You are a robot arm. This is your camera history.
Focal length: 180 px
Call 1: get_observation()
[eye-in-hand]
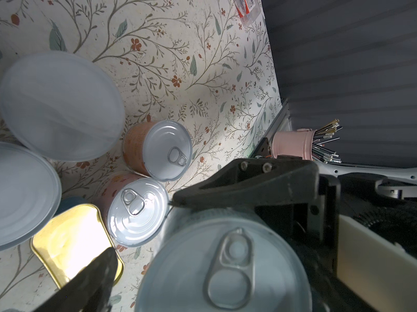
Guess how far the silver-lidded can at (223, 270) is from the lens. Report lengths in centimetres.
7.4 cm
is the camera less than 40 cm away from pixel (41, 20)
yes
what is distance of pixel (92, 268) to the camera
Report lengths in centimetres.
7.5 cm
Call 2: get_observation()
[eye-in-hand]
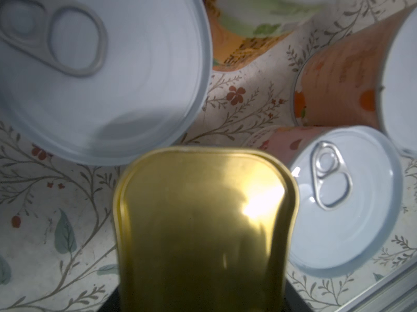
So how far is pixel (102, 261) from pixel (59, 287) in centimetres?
3.4 cm
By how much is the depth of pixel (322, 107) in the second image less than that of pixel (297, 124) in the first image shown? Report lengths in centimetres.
57.7 cm
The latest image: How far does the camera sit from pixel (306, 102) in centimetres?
12.8 cm
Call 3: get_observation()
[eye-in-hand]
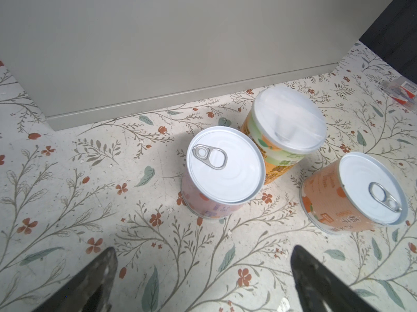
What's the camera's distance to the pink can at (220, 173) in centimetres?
15.8 cm
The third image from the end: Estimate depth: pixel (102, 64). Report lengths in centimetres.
21.3 cm
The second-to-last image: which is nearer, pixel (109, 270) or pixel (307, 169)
pixel (307, 169)
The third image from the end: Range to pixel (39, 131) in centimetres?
11.5 cm
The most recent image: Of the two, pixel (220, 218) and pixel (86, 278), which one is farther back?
pixel (220, 218)
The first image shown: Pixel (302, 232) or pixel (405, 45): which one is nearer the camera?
pixel (302, 232)
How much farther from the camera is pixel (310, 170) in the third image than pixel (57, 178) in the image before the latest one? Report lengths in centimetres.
14.5 cm
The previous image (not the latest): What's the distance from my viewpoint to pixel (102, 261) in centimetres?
13.0 cm
